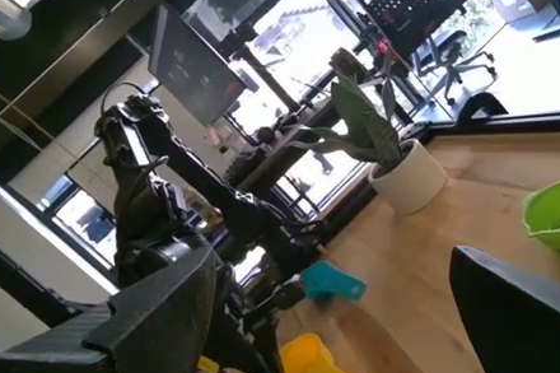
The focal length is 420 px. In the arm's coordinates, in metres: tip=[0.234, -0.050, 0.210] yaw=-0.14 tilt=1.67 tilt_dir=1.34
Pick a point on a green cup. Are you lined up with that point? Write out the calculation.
Green cup: pixel (554, 205)
Going straight down, the gripper lands: below the image
Offset right in the image ≈ 0.133 m
Offset up in the image ≈ 0.266 m
Image right, in the arm's axes = (cos(yaw), sin(yaw)) = (cos(-0.14), sin(-0.14)) = (0.990, -0.140)
Image up, in the arm's axes = (-sin(yaw), cos(yaw)) = (0.140, 0.990)
Move = offset right × image right + offset up × image up = 0.133 × (0.990, -0.140) + 0.266 × (0.140, 0.990) = (0.169, 0.245) m
Target = tip + move = (0.234, -0.050) + (0.169, 0.245) = (0.403, 0.195) m
Length of the move = √(0.169² + 0.245²) = 0.298 m
Lined up (within 0.02 m)? 0.298 ≥ 0.02, so no
